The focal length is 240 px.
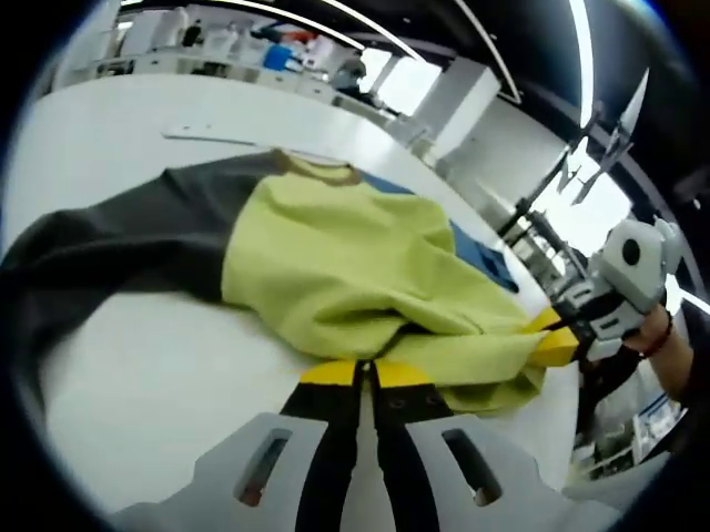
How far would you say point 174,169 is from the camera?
0.15 metres

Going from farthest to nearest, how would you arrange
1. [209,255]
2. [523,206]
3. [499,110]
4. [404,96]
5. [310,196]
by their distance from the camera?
[404,96] → [499,110] → [523,206] → [310,196] → [209,255]

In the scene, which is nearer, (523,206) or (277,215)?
(277,215)

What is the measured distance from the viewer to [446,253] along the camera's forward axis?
0.19 m

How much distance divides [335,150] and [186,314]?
35.5cm

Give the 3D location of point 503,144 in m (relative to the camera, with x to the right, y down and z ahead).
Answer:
(2.767, -2.331, 3.694)

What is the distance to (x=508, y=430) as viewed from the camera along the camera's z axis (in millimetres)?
136

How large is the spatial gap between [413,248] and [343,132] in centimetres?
43.2

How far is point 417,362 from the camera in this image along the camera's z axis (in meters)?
0.12

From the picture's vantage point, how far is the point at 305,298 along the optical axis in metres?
0.12

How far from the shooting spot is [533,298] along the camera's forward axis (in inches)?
15.98

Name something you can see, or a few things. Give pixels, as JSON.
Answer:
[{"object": "yellow-green garment", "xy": [344, 266]}]

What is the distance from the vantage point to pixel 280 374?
0.10 metres

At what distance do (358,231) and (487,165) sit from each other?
16.025 ft

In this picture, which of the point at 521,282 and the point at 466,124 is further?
the point at 466,124

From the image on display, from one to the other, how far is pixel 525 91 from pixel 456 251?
4.96 meters

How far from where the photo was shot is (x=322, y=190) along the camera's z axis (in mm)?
228

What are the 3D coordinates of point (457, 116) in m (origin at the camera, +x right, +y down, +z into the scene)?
(1.635, -2.535, 3.343)
